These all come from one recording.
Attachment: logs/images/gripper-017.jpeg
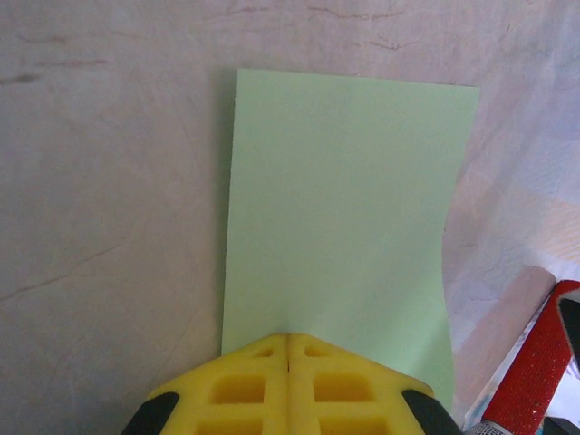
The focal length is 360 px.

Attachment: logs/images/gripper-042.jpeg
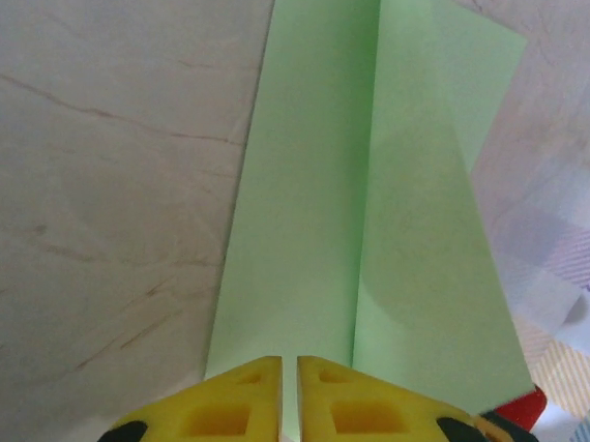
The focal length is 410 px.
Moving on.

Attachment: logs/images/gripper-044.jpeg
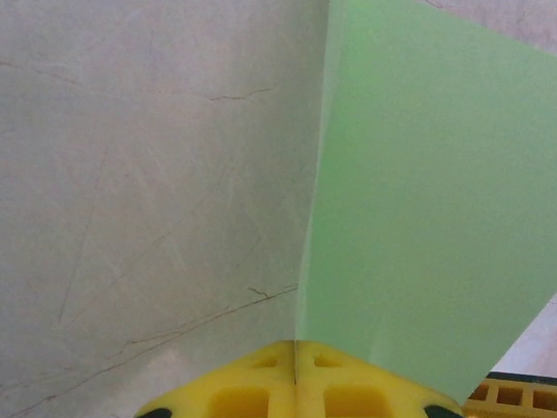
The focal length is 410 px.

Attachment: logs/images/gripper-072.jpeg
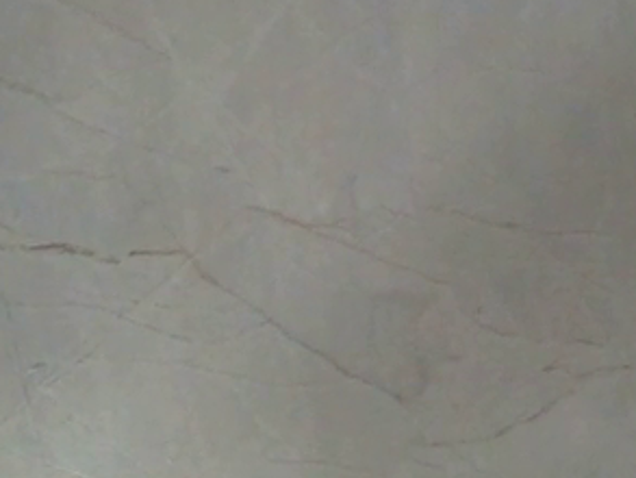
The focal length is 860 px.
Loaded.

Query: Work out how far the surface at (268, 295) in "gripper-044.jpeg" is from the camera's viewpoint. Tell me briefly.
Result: It's 4.4 inches away.
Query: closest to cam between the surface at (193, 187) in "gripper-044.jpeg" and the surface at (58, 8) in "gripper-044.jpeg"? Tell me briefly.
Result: The surface at (58, 8) in "gripper-044.jpeg" is nearer.
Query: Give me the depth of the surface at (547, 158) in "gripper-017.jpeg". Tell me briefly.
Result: The depth is 7.8 inches.
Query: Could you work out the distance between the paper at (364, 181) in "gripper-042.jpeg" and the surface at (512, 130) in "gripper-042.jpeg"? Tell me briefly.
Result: 3.6 inches or so.
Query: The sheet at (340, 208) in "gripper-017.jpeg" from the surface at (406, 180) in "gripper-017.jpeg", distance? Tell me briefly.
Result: I get 1.1 inches.
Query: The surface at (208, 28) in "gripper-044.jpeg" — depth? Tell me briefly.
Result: I'd say 3.4 inches.
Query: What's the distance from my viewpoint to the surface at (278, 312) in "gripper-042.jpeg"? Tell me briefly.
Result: Looks like 4.3 inches.
